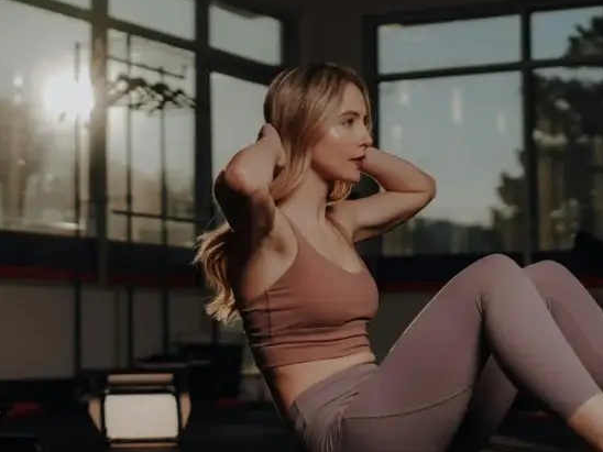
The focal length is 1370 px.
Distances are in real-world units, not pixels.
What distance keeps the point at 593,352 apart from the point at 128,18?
19.9ft

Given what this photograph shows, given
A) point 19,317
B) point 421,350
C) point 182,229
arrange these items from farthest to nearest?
point 182,229, point 19,317, point 421,350

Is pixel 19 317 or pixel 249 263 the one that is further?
pixel 19 317

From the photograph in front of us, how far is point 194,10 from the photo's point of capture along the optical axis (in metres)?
8.78

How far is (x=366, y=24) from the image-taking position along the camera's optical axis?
987 cm

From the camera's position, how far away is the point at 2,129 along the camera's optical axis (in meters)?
6.94

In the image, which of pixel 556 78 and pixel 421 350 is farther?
pixel 556 78

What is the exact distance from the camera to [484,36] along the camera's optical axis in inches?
376

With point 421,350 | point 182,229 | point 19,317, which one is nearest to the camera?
point 421,350

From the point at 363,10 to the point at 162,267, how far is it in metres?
2.76

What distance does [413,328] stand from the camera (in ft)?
7.62

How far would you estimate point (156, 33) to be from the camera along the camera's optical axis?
8316 millimetres

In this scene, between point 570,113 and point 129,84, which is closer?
point 129,84

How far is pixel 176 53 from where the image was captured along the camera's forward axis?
8.55 m

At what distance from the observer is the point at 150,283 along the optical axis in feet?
26.6

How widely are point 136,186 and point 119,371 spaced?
3.39 metres

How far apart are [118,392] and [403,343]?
2.57m

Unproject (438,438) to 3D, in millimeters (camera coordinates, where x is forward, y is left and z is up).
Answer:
(2341, -233, -361)

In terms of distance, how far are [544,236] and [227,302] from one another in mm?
6962

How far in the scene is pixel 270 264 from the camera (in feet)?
7.61

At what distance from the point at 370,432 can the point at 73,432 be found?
3.33 meters

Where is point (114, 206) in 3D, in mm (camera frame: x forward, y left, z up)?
(7859, 1075, 114)

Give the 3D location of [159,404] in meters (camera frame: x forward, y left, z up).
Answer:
(4.72, 0.49, -0.61)
